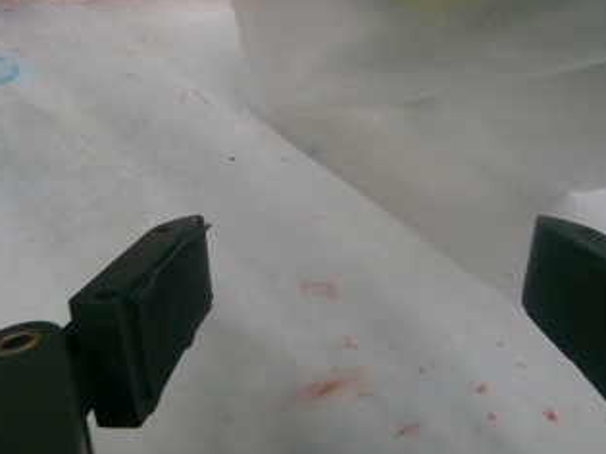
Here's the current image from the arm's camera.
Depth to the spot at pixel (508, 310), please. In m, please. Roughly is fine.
roughly 0.19 meters
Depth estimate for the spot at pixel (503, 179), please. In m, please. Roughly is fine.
roughly 0.27 meters
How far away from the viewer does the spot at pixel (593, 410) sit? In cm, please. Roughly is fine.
roughly 16 centimeters
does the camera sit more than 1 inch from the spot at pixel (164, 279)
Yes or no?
yes
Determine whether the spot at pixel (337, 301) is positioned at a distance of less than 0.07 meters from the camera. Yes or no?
no
